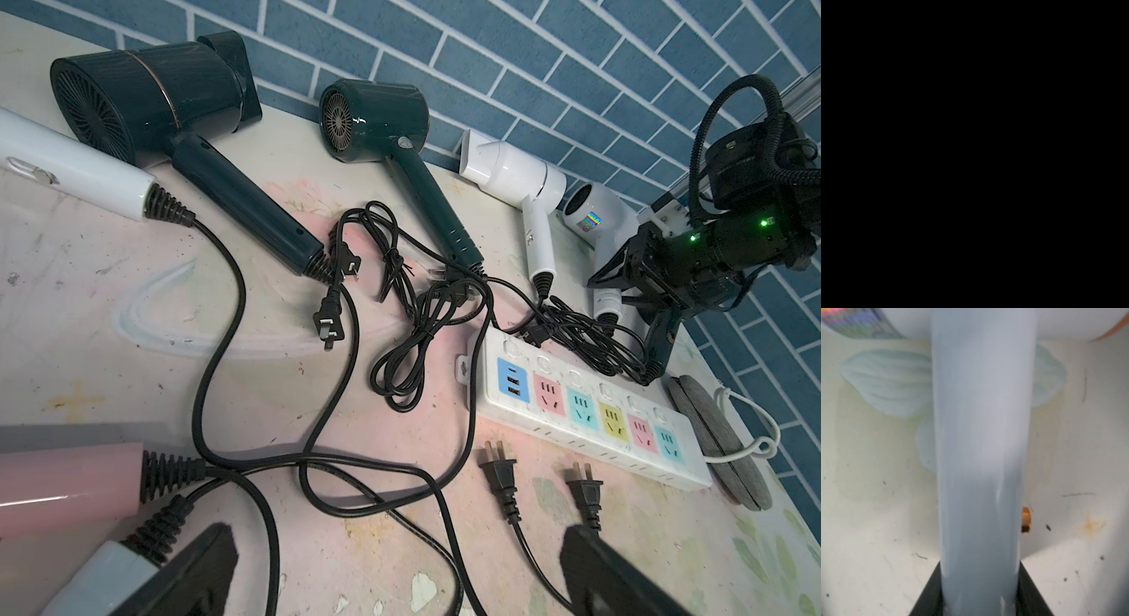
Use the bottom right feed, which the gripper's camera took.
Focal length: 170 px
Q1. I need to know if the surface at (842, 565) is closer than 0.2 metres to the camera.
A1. Yep.

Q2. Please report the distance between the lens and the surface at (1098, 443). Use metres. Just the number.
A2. 0.089

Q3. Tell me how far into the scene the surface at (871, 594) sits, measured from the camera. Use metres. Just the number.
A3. 0.106

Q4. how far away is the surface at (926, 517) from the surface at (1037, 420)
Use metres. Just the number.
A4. 0.079

